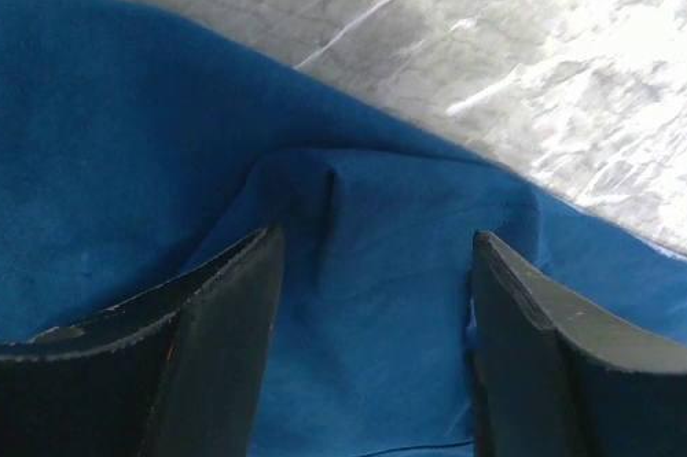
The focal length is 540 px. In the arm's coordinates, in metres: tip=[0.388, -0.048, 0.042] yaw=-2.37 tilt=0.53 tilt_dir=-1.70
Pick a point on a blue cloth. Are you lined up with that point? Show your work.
Blue cloth: pixel (129, 139)
Going straight down, the gripper lands at: (357, 210)
Offset right in the picture ≈ -0.055 m
Offset up in the picture ≈ 0.032 m
Picture right, in the arm's axes = (cos(yaw), sin(yaw)) = (cos(-2.37), sin(-2.37)) = (-0.717, -0.697)
Picture up, in the arm's axes = (-sin(yaw), cos(yaw)) = (0.697, -0.717)
Move = offset right · picture right + offset up · picture up = -0.055 · (-0.717, -0.697) + 0.032 · (0.697, -0.717) = (0.062, 0.015) m
New position = tip + move = (0.388, -0.048) + (0.062, 0.015) = (0.450, -0.033) m
Distance to move = √(0.062² + 0.015²) = 0.064 m
Lined up (within 0.02 m)? 0.064 ≥ 0.02, so no
